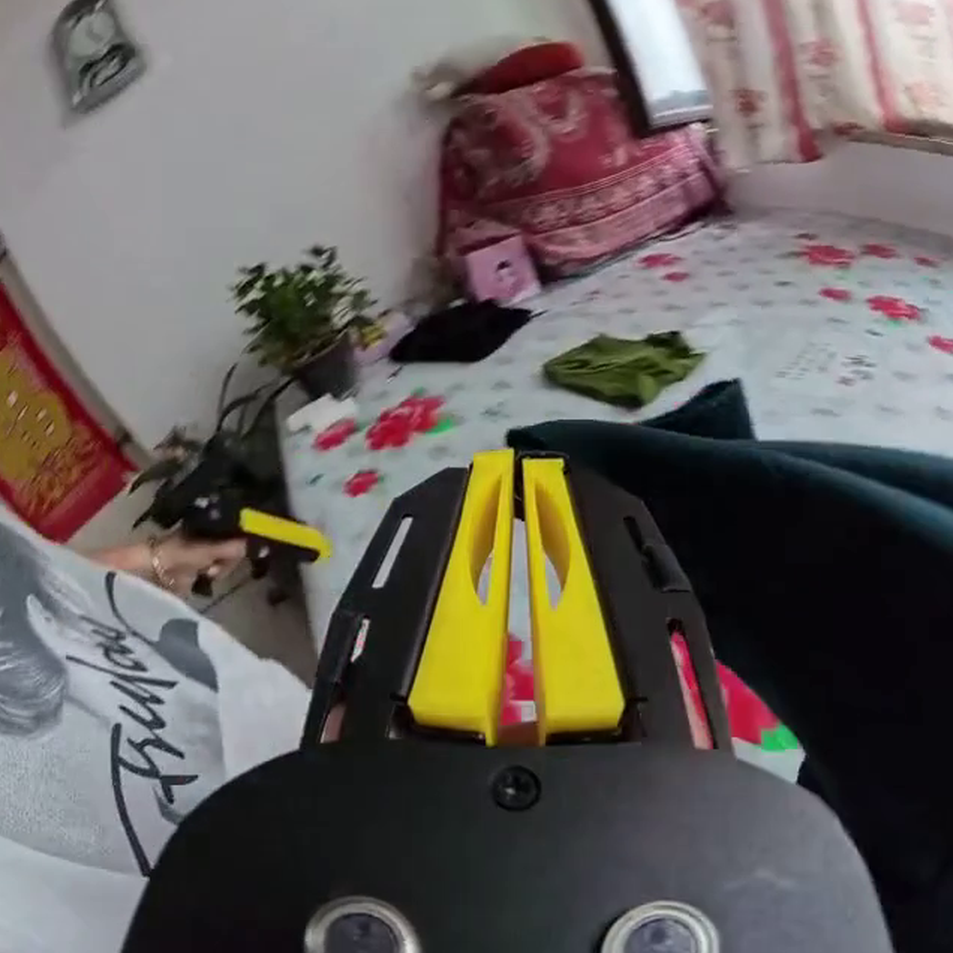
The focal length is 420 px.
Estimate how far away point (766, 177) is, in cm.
122.6
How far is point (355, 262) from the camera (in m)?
1.410
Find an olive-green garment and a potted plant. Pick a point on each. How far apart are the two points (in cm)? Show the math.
Olive-green garment: pixel (615, 372), depth ~ 78.2 cm
Potted plant: pixel (304, 316), depth ~ 100.8 cm
Difference across the image ~ 76.9 cm
Depth difference = 100.8 - 78.2 = 22.6 cm
Total distance = sqrt(difference across the image**2 + depth difference**2) = sqrt(76.9**2 + 22.6**2) = 80.2 cm
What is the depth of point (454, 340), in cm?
110.0
